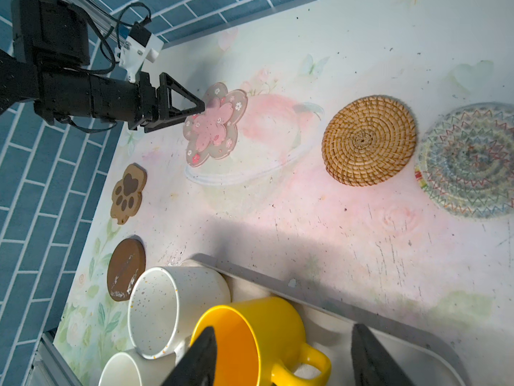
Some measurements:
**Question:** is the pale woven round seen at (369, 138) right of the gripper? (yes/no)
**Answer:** yes

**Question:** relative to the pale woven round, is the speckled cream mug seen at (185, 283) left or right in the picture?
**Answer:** left

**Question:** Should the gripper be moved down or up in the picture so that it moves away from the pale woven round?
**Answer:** down

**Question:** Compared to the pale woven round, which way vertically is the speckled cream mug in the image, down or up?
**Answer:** down

